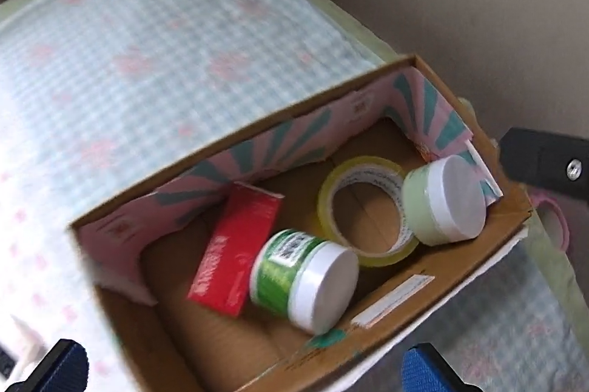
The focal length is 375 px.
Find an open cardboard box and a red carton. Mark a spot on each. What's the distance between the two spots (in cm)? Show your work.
Open cardboard box: at (246, 347), depth ≈ 31.0 cm
Red carton: at (233, 255), depth ≈ 29.1 cm
Difference across the image ≈ 8.0 cm
Depth difference = 31.0 − 29.1 = 1.9 cm
Distance = √(difference across the image² + depth difference²) = √(8.0² + 1.9²) = 8.2 cm
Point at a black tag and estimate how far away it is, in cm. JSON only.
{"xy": [9, 353], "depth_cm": 30.2}
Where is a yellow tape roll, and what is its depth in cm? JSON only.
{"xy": [367, 225], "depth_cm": 33.2}
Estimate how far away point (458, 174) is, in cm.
25.8
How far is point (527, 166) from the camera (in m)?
0.092
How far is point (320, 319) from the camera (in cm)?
26.1
